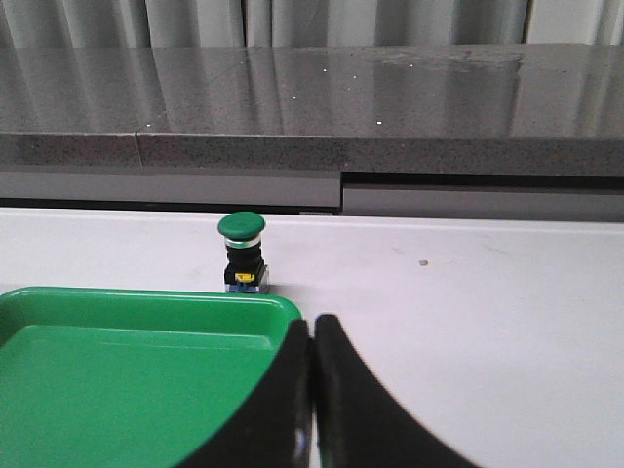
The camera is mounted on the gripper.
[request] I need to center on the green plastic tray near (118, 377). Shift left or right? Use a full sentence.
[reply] Relative to my fingers, the green plastic tray near (118, 377) is on my left.
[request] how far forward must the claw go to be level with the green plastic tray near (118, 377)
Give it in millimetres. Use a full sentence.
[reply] Along the tool axis, the green plastic tray near (118, 377) sits beyond the tool tip by 184 millimetres.
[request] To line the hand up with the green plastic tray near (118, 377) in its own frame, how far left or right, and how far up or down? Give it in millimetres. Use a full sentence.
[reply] To line the gripper up with the green plastic tray near (118, 377) in its own frame, it should move 139 millimetres to the left and 153 millimetres down.
